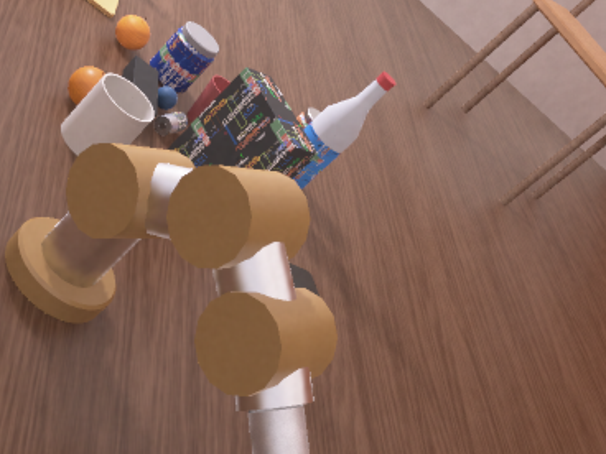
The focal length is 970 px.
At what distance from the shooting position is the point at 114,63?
1.645m

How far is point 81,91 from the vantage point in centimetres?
142.6

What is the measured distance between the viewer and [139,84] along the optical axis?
1567 mm

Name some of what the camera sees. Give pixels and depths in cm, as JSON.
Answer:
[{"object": "mug", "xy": [106, 115], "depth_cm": 133.7}, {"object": "jar", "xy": [185, 56], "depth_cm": 169.1}]

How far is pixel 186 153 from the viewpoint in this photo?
1.486 m

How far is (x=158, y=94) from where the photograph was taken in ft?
5.366

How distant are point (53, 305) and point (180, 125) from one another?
0.587m

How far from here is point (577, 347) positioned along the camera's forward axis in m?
2.502

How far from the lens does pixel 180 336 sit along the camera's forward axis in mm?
1264

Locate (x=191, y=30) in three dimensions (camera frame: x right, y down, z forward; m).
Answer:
(-0.196, -0.344, 1.695)

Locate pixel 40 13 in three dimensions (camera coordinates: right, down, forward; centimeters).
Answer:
(-42.8, -34.7, 156.6)

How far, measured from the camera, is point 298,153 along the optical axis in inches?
54.70
